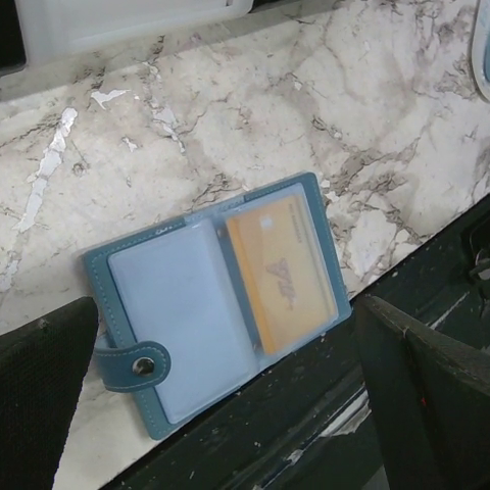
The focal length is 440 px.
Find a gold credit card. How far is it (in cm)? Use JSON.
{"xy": [271, 232], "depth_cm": 26.6}
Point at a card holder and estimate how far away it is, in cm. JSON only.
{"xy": [216, 285], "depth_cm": 24.6}
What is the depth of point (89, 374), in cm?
21.4
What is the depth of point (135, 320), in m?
0.22
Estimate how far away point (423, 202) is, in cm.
36.7
